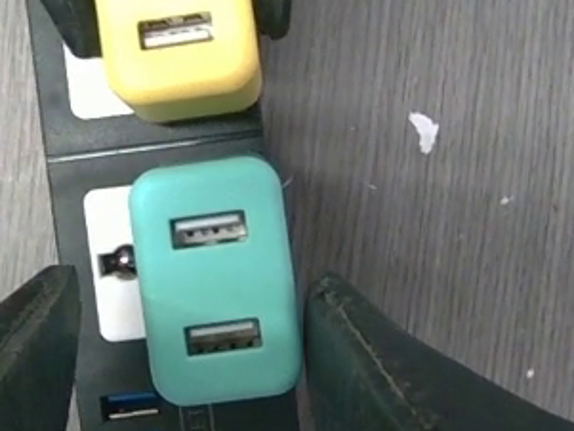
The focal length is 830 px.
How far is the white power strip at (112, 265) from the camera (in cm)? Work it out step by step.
True size ≈ 3.3 cm
Edges: (105, 187), (120, 339)
Apparent size = √((120 - 105)² + (339 - 187)²) = 153 px
Depth = focal length · true size / apparent size = 830 · 3.3 / 153 = 17.9 cm
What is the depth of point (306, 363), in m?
0.150
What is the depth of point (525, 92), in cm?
20.9
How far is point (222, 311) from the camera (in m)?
0.134
